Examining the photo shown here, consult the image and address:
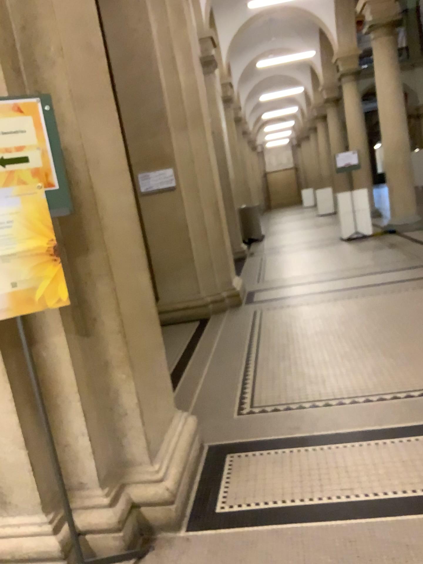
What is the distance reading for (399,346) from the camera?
12.2 ft

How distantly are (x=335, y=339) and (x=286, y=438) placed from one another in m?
1.64

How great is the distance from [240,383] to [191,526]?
1.51m

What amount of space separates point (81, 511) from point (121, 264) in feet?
3.44

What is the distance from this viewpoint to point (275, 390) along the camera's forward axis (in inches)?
130

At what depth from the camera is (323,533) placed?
74.4 inches

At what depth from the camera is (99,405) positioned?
2.08m

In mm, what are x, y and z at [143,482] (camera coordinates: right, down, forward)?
(-303, 886, 2080)

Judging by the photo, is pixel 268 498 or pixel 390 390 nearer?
pixel 268 498

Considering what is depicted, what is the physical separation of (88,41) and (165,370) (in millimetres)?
1661

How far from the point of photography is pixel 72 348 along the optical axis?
1917 mm

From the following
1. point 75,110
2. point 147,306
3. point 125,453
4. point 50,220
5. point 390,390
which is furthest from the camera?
point 390,390

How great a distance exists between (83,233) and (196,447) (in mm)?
1364

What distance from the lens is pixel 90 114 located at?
2.00 meters

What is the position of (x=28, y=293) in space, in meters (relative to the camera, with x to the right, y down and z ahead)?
(-0.62, 0.04, 1.60)

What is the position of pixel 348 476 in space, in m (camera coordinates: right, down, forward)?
(0.63, 0.91, 2.22)

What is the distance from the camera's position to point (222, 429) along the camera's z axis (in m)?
2.87

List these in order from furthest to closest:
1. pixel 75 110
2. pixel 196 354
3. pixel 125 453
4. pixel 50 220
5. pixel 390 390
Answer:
pixel 196 354, pixel 390 390, pixel 125 453, pixel 75 110, pixel 50 220

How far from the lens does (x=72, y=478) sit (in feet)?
6.56

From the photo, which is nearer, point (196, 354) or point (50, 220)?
point (50, 220)

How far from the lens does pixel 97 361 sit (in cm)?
207

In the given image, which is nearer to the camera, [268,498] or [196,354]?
[268,498]

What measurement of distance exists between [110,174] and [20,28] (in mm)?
641
